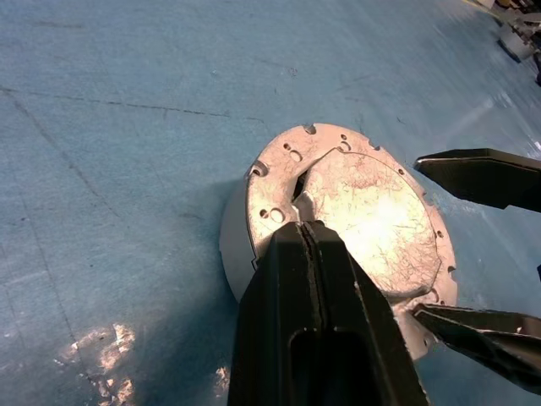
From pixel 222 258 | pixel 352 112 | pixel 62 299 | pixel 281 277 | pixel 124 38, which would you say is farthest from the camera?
pixel 352 112

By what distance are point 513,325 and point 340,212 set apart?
0.204ft

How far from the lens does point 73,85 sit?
0.137 meters

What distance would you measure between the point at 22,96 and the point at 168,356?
109mm

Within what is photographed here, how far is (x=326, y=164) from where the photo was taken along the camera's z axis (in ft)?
0.396

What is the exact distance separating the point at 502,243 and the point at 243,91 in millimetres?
229

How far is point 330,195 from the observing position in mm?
114

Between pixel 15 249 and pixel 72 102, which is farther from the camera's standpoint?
pixel 72 102

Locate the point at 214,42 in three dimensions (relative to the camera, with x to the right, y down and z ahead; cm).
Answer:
(-3.3, -9.7, 19.9)

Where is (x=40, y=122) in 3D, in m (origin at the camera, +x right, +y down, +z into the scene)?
(-0.085, -0.030, 0.122)

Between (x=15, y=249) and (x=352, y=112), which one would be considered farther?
(x=352, y=112)

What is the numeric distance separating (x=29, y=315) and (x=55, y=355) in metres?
0.014

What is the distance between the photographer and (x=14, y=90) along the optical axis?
12.3cm

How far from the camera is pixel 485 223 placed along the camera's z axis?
26.1 cm

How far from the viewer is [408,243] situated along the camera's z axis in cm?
12.1

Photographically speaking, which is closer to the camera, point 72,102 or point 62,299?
point 62,299

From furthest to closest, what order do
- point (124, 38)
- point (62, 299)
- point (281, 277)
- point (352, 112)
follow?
point (352, 112)
point (124, 38)
point (62, 299)
point (281, 277)

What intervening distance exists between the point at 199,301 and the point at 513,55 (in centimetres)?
76.1

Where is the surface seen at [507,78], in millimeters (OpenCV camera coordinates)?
(385, -204, 534)

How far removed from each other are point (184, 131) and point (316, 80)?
0.410ft

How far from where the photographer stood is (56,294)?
0.098 m

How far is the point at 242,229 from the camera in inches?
4.25

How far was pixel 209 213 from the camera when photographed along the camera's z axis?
139 millimetres
